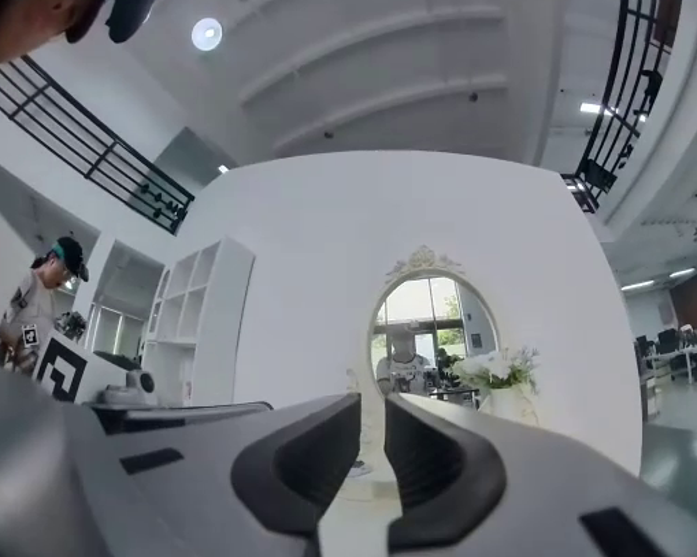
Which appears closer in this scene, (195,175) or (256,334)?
(256,334)

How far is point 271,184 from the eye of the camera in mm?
1517

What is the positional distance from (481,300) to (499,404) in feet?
1.16

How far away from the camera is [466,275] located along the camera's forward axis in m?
0.68

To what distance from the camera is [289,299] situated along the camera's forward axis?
0.96m

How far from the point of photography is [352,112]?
311.5 cm

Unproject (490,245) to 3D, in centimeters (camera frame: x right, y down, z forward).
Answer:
(54.6, -13.6, 68.7)

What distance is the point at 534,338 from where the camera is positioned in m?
0.50

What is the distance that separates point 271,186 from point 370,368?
1463 mm

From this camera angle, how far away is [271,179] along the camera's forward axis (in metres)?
1.55

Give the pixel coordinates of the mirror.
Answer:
(430, 326)

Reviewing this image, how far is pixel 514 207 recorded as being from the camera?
713mm

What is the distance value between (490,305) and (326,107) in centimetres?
400.1

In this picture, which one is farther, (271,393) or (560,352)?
(271,393)

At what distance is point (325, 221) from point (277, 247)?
313 millimetres

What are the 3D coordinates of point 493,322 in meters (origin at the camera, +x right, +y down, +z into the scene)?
(0.485, 0.144, 0.583)

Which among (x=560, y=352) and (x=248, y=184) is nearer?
(x=560, y=352)

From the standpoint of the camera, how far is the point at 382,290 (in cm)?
79.1
